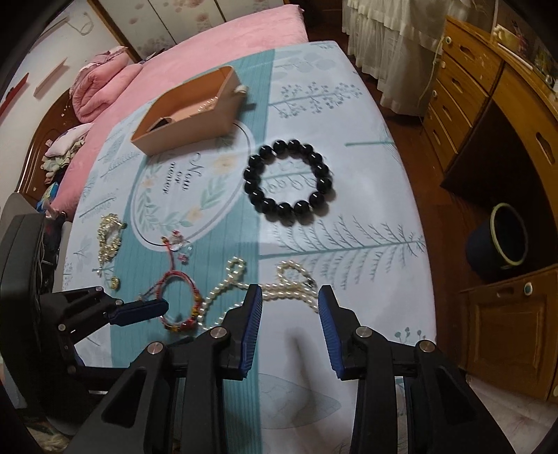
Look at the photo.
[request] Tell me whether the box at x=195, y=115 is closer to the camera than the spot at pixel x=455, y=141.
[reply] yes
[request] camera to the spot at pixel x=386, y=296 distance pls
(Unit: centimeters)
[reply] Maybe 15.4cm.
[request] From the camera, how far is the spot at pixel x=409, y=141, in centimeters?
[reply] It's about 91.0cm away.
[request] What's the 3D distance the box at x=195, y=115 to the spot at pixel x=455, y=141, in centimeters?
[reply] Looks like 90.0cm.
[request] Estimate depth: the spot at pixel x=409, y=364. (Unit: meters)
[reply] 0.062m or so.
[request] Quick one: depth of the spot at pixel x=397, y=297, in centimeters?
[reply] Around 15.1cm.
